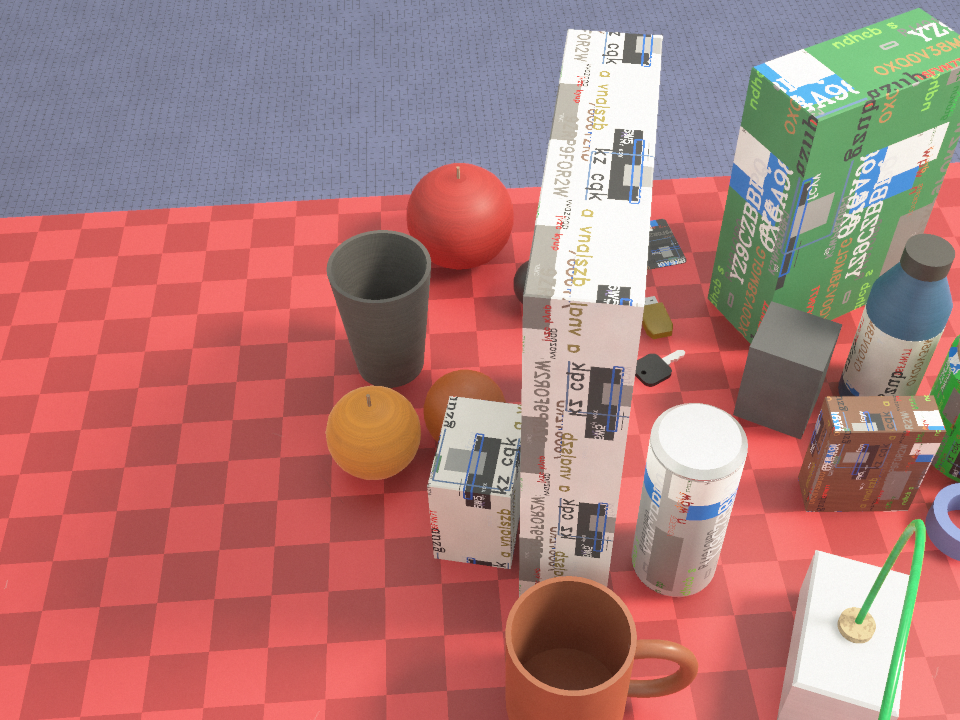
[request] Depth of the box located at [870, 453] from the viewer, in centimeters?
[reply] Close to 68 cm.
[request] How far does the camera sit from the key located at [656, 367], in centimeters?
[reply] Close to 81 cm.
[request] Does the mug located at [581, 654] sit beyond the 30 cm mark from the camera? (yes/no)
[reply] Yes
[request] Tell me how far into the scene the bottle located at [901, 322] sits, measured from the camera. Give it in centimeters.
[reply] 71 cm, roughly.
